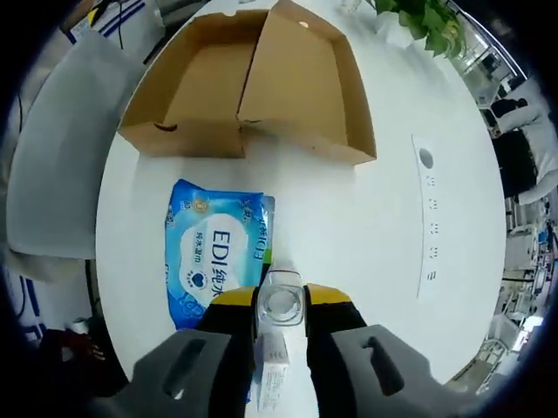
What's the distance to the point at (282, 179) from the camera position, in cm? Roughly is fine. About 23 cm
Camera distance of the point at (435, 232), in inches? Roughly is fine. About 9 in
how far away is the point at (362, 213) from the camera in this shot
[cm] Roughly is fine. About 23 cm
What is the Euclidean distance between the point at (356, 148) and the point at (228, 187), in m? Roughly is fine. About 0.17 m
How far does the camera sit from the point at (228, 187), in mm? About 226 mm
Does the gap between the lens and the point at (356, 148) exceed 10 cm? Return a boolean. True
